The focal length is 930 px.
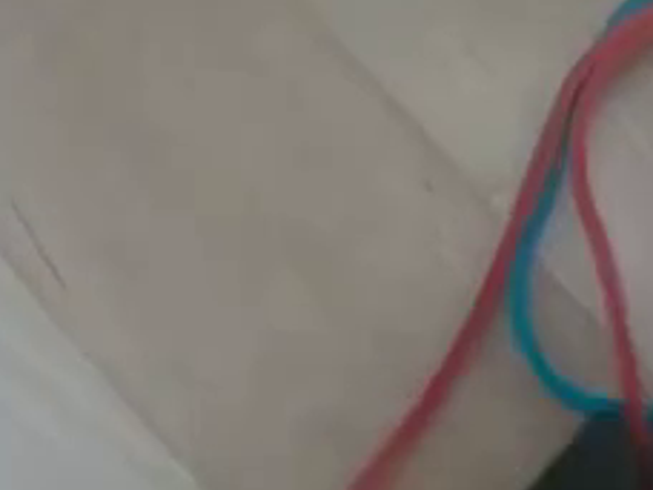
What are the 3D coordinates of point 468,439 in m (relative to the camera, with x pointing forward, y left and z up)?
(0.098, -0.015, -0.021)

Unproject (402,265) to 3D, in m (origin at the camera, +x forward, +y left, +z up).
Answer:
(0.102, -0.008, -0.002)

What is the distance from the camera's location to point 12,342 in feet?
0.362

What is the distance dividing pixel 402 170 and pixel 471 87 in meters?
0.012

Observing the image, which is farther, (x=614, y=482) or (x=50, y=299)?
(x=50, y=299)

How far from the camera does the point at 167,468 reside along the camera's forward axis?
105 millimetres

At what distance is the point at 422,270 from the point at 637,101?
3.0 centimetres

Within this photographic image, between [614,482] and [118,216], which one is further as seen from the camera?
[118,216]

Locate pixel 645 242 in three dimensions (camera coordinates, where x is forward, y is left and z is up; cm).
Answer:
(9.7, -3.4, 0.1)

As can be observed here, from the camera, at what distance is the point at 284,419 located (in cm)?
10.3

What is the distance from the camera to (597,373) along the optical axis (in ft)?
0.315

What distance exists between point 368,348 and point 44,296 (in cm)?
3.5

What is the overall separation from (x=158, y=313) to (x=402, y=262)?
2.7 cm

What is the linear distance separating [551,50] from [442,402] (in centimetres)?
4.0

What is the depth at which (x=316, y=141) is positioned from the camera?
0.106 m

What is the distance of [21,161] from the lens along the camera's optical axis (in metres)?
0.113

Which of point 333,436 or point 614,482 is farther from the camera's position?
point 333,436

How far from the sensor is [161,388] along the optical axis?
4.18 inches

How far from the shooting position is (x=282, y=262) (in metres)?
0.105

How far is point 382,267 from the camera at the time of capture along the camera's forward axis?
103mm

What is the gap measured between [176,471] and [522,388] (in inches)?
1.49
